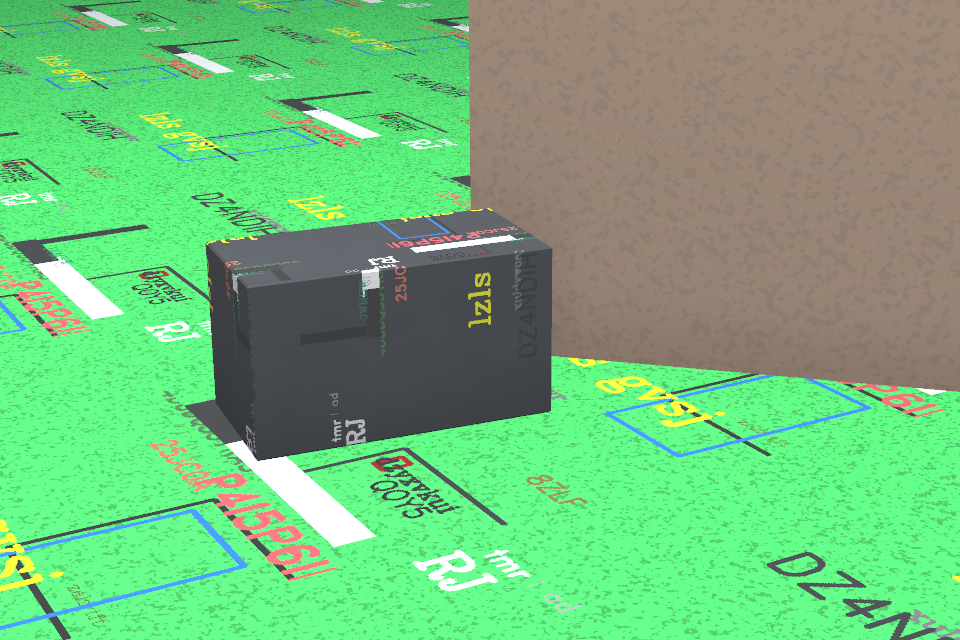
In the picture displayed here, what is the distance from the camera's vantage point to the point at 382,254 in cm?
66.3

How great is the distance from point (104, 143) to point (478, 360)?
56.6cm

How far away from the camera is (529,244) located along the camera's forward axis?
0.674 metres

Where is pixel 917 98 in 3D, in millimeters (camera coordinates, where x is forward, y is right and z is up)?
(678, 177, 90)

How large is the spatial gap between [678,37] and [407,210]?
0.324 m

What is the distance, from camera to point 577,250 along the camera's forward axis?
29.05 inches

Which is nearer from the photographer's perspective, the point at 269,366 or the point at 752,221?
the point at 269,366

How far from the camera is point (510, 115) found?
0.726 metres

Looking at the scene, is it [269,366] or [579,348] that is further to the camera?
[579,348]

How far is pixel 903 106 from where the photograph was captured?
26.80 inches

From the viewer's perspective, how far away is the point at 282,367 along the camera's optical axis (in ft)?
2.104

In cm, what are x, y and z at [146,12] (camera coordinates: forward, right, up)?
(170.3, -33.9, 31.2)

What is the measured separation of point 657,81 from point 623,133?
0.027 metres

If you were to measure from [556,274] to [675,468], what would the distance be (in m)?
0.135

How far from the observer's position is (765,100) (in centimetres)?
69.5

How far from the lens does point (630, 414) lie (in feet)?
2.270

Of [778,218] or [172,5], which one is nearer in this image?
[778,218]
